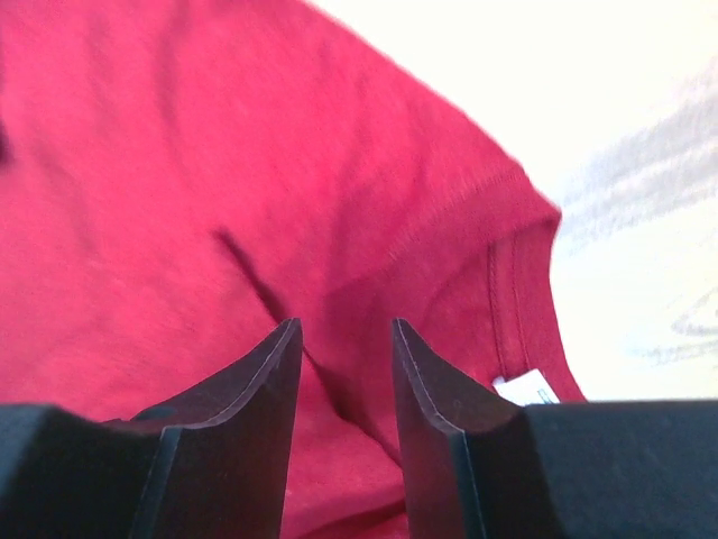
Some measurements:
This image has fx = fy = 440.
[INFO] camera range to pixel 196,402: 8.1 centimeters
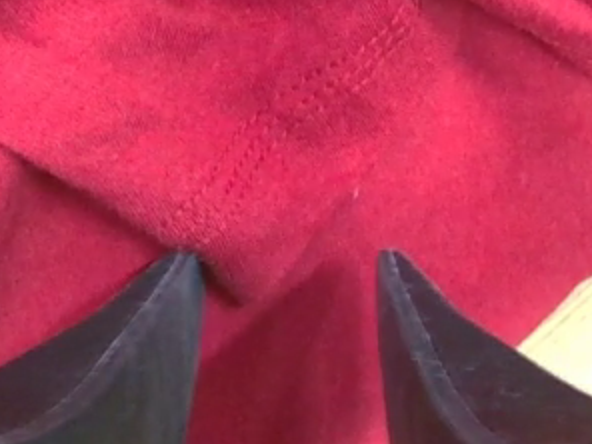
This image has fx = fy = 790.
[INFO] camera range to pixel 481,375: 8.6 centimeters
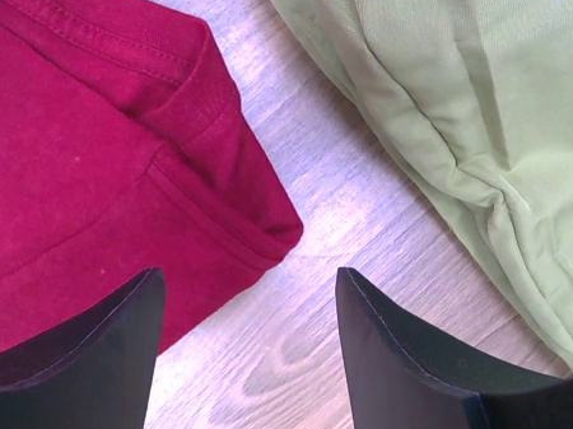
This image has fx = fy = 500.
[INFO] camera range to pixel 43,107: 19.1 centimeters
